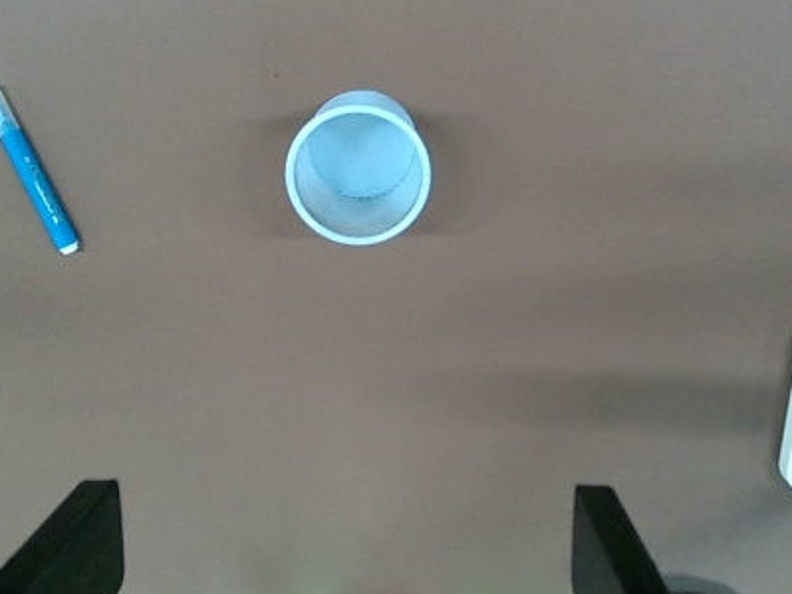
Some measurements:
Question: From the tips of the fingers, how far is it to the blue cup at <358, 171>, in inches? A rough figure will do.
Answer: 17 in

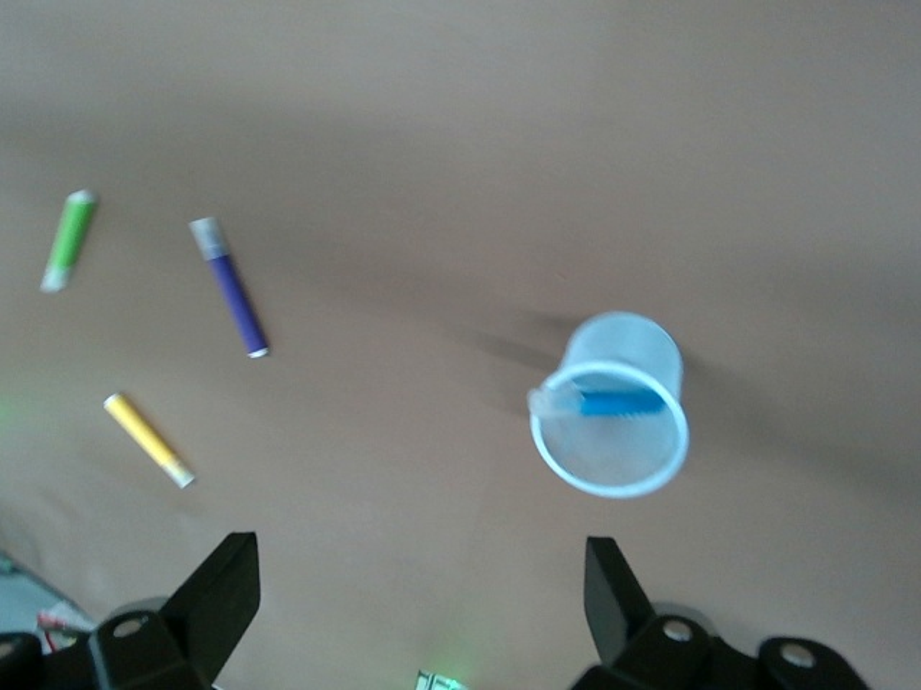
Question: From the tips of the fingers, how far is it to the blue marker at <622, 400>, in inches? A rough figure will do.
Answer: 9 in

